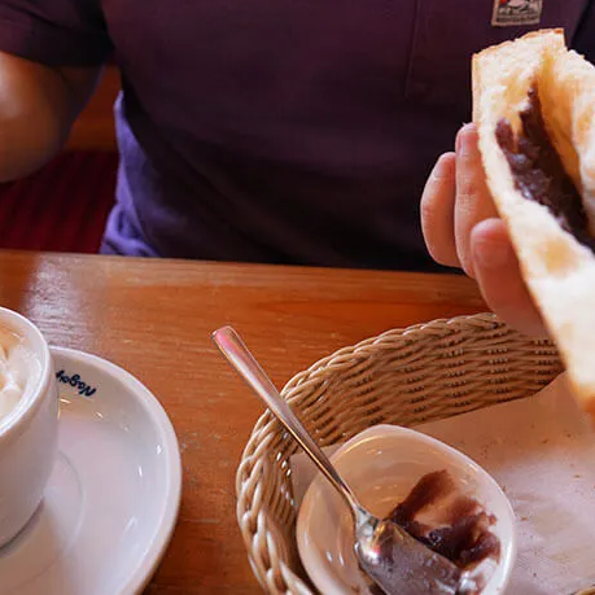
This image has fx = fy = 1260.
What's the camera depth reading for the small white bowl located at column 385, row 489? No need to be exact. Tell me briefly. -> It's roughly 473 millimetres from the lens.
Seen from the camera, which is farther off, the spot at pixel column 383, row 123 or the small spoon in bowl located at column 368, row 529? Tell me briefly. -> The more distant is the spot at pixel column 383, row 123.
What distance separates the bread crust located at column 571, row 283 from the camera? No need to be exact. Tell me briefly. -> It's about 379 millimetres away.
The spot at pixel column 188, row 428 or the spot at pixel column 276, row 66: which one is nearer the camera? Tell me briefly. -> Looks like the spot at pixel column 188, row 428.
